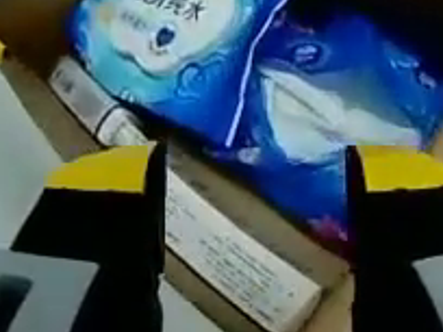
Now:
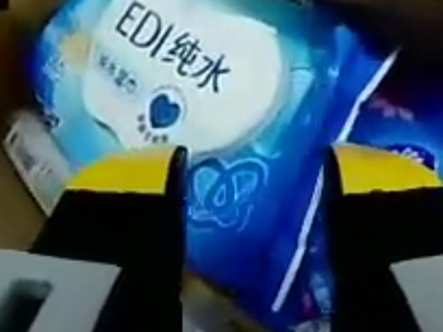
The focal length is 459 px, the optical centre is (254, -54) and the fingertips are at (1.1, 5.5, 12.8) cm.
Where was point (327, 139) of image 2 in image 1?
[254, 36]
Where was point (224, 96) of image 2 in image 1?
[201, 22]
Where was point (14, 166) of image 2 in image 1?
[56, 93]
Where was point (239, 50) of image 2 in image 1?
out of view
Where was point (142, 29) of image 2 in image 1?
out of view
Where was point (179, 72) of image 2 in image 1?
[174, 13]
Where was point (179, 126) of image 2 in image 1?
[173, 43]
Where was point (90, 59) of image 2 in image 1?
[114, 16]
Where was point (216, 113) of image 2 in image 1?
[196, 33]
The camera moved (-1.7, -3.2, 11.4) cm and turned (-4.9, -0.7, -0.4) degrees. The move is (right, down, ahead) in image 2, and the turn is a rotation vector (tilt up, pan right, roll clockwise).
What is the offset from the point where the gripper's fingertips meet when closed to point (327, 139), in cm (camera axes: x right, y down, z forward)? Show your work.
Same point in image 1: (254, 36)
Lens distortion: too large to triangulate
Depth by eye ≈ 12.8 cm
Right of the camera ≈ 2.2 cm
Down from the camera ≈ 5.8 cm
Offset = (right, down, depth) - fingertips = (2.2, 5.8, 12.8) - (1.1, 5.5, 12.8) = (1.1, 0.3, 0.0) cm
If I closed now, would that point be between the fingertips? yes
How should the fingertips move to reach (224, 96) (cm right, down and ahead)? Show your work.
Same point in image 1: (201, 22)
Lens distortion: small
Corrected for the turn = (201, 22) rotated by (4.9, 0.7, 0.4) degrees = (207, -18)
Shift in y = -18 - 96 = -114 px
Pixels from centre = -18 - (-54) = 36 px
Depth = (focal length * move down - pixels from centre * move ahead) / shift = (459 * (-3.2) - 36 * 11.4) / (-114) = (-1468.8 - 410.4) / (-114) = -1879.2 / (-114) = 16.5 cm
Right of the camera ≈ -1.1 cm
Down from the camera ≈ 5.6 cm
Offset = (right, down, depth) - fingertips = (-1.1, 5.6, 16.5) - (1.1, 5.5, 12.8) = (-2.2, 0.1, 3.7) cm
If I closed now, would that point be between the fingertips? no
